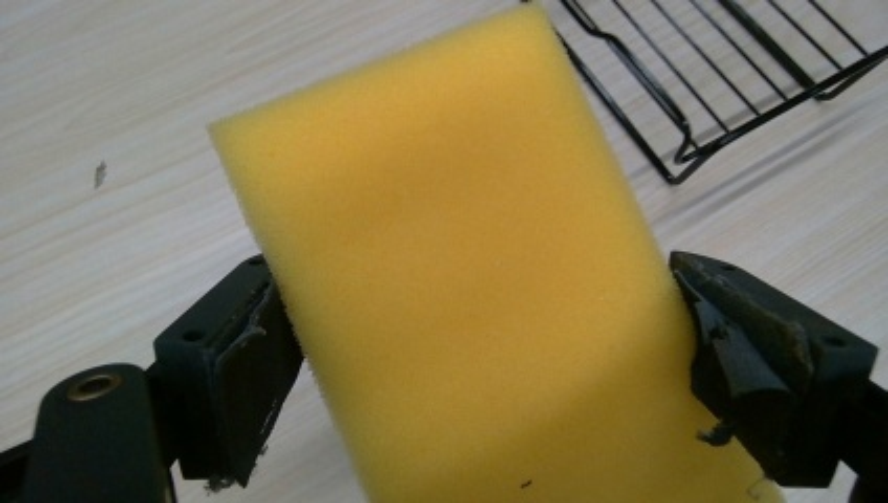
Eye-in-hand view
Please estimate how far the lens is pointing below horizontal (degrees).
about 71°
